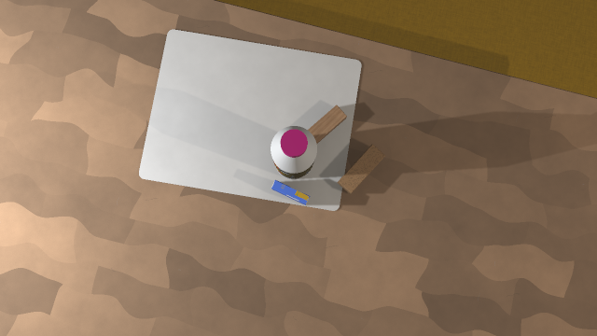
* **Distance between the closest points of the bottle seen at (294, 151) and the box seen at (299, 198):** 11 millimeters
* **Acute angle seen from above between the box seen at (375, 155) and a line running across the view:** 47 degrees
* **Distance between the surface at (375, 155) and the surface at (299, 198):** 121 millimeters
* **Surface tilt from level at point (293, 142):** 0 degrees
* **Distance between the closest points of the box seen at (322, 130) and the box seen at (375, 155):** 52 millimeters
